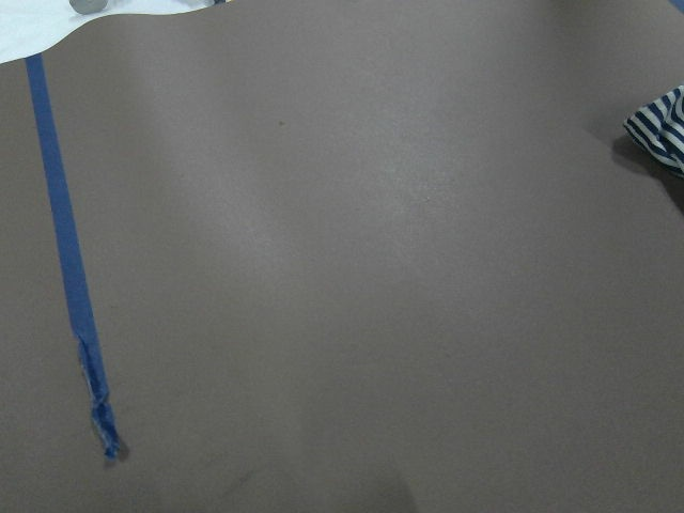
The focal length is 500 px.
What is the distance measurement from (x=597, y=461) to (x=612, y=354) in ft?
0.151

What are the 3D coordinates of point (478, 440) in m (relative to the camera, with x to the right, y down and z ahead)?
(0.054, 0.072, 0.196)

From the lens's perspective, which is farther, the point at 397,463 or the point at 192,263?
the point at 192,263

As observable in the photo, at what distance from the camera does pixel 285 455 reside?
19.4cm

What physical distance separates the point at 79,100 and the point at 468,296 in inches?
9.57

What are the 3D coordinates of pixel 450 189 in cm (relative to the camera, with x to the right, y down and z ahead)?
(5.5, -3.6, 25.4)

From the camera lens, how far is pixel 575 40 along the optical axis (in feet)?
1.011

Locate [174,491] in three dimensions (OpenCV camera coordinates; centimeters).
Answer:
(-6.4, 8.8, 18.9)

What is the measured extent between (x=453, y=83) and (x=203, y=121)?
146 mm

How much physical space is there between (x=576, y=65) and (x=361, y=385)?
23.2 centimetres

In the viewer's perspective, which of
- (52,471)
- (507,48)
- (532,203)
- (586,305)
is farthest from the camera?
(507,48)

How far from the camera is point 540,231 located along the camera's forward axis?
0.242m

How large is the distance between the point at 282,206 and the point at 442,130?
99mm

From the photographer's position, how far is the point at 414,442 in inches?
7.73

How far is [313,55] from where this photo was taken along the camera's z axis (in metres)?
0.304

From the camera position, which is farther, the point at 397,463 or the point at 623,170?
the point at 623,170

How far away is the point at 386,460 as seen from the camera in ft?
0.634

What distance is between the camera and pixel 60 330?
0.220 m

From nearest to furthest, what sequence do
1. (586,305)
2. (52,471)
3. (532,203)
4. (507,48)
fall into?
(52,471) < (586,305) < (532,203) < (507,48)

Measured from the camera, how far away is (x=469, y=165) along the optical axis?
0.858 ft

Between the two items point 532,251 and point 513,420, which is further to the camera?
point 532,251

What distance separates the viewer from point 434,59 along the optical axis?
301 mm

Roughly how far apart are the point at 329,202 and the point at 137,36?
17.5cm
